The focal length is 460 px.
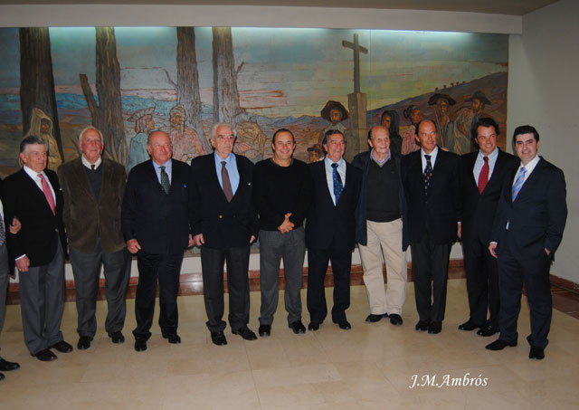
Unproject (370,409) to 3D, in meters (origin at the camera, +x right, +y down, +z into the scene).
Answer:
(0.52, 1.32, 3.00)

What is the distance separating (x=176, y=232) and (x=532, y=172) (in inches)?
115

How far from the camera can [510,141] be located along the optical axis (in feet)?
22.5

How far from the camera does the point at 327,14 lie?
244 inches

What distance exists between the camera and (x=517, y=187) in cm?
367

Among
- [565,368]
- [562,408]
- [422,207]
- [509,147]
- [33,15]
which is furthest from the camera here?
[509,147]

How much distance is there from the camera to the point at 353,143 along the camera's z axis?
6.50m

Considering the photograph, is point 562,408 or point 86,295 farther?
point 86,295

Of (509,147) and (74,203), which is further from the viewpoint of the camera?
(509,147)

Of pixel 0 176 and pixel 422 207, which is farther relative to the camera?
pixel 0 176

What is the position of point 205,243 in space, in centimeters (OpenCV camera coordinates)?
(-72, 33, 402)

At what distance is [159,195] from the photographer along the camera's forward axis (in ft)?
12.9

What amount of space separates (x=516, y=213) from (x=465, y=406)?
1533 mm

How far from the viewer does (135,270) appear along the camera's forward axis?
6.25 metres

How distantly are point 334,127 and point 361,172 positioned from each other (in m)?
2.26

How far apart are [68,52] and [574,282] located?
6.96 m

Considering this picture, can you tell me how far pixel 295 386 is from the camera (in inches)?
131

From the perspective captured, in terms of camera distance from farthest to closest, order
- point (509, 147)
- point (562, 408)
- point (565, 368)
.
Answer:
1. point (509, 147)
2. point (565, 368)
3. point (562, 408)

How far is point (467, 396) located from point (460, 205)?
5.65ft

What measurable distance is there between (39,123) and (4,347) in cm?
293

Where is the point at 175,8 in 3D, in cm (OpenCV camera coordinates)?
(-145, -249, 588)

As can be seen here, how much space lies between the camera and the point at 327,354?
3857 millimetres

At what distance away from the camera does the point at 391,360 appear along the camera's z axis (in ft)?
12.2
